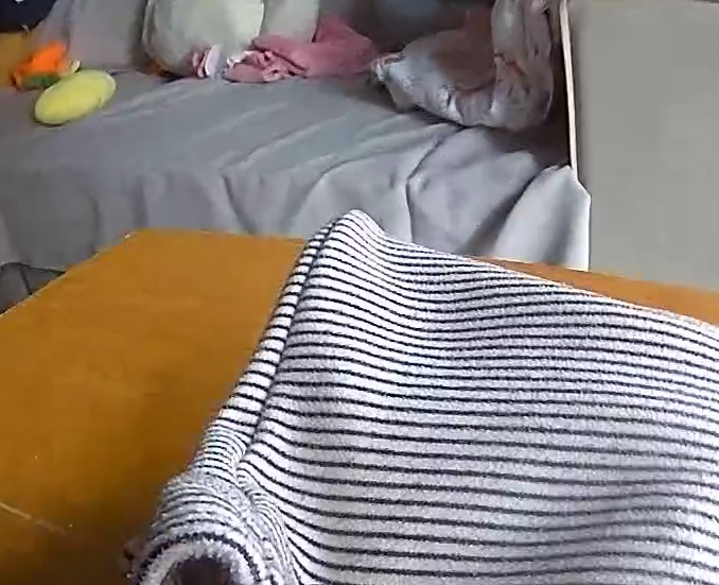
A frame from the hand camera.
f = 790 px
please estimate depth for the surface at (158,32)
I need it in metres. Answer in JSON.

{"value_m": 1.61}

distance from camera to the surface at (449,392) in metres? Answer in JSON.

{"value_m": 0.17}

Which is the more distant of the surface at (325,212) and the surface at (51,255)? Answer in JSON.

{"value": "surface at (51,255)"}

